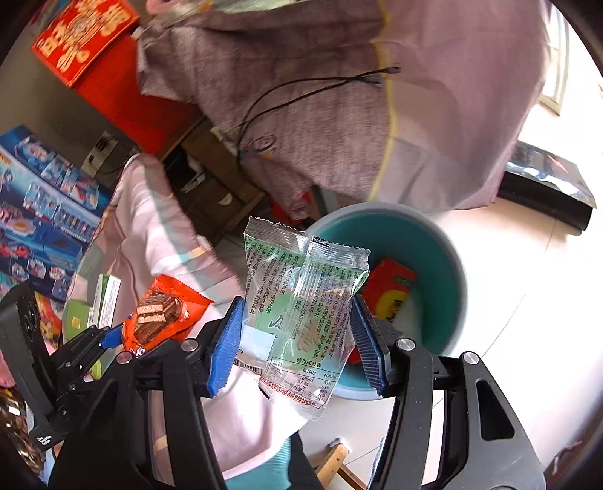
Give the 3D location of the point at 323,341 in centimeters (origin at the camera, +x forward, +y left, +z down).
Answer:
(10.9, -1.3, 5.0)

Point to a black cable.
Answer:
[294,94]

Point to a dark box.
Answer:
[547, 192]

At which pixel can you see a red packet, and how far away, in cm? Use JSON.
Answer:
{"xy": [388, 290], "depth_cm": 37.4}

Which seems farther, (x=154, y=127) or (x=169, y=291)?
(x=154, y=127)

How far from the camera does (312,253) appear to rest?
125 millimetres

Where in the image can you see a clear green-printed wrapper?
(302, 302)

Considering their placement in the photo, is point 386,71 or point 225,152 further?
point 225,152

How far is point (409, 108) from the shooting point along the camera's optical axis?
0.288m

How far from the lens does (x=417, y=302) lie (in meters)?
0.351

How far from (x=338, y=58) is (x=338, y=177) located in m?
0.274

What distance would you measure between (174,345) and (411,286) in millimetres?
385

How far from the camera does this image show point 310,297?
0.375 ft

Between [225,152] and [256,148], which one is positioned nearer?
[256,148]

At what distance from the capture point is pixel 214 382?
0.061 m

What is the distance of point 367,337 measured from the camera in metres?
0.083

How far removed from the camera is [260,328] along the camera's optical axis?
0.354ft

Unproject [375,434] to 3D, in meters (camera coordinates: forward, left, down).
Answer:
(0.454, -0.217, 0.538)

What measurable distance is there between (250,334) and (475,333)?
657mm

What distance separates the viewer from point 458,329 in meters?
0.178

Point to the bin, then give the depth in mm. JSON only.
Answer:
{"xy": [449, 264], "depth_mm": 220}

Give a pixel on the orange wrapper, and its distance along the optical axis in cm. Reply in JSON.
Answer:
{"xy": [162, 313], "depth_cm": 14.7}

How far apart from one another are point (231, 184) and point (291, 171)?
1.389 feet
